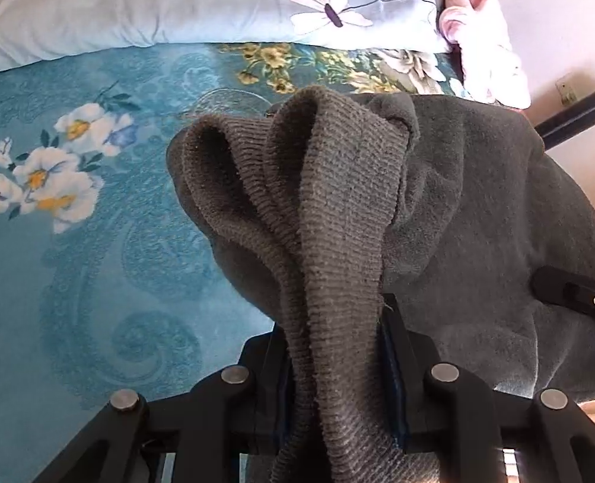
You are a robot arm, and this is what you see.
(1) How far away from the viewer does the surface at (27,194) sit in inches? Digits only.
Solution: 11.9
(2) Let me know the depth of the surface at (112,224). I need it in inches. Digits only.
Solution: 13.4
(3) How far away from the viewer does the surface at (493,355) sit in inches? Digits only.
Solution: 5.5
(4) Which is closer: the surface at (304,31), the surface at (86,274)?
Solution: surface at (86,274)
